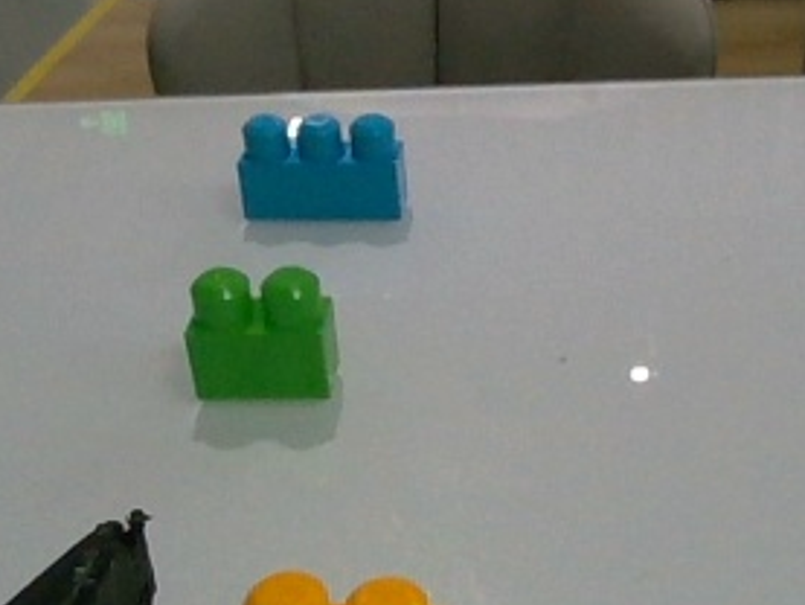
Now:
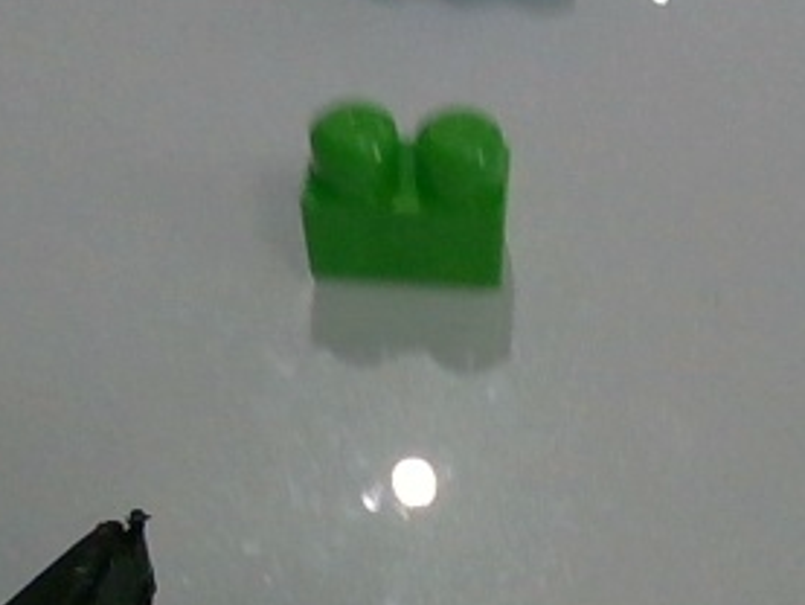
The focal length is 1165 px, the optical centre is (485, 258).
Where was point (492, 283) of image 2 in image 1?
[325, 396]
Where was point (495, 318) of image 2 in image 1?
[326, 417]
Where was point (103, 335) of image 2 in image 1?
[44, 443]
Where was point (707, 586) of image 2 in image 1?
[458, 556]
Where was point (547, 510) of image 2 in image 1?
[349, 521]
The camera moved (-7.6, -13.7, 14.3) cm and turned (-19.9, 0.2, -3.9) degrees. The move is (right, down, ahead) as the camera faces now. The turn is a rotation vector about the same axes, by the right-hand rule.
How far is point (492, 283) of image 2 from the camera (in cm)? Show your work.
Same point in image 1: (325, 396)
Lens distortion: small
Corrected for the turn = (325, 396) rotated by (19.9, -0.2, 3.9) degrees = (322, -26)
Disparity in y = -26 - 283 = -309 px
Pixels from centre = -26 - 258 = -284 px
Depth = (focal length * move down - pixels from centre * move ahead) / disparity = (1165 * (-13.7) - (-284) * 14.3) / (-309) = (-15960.5 - (-4061.2)) / (-309) = -11899.3 / (-309) = 38.5 cm
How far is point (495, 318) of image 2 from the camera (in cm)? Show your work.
Same point in image 1: (326, 417)
Lens distortion: small
Corrected for the turn = (326, 417) rotated by (19.9, -0.2, 3.9) degrees = (323, -4)
Disparity in y = -4 - 318 = -322 px
Pixels from centre = -4 - 258 = -262 px
Depth = (focal length * move down - pixels from centre * move ahead) / disparity = (1165 * (-13.7) - (-262) * 14.3) / (-322) = (-15960.5 - (-3746.6)) / (-322) = -12213.9 / (-322) = 37.9 cm
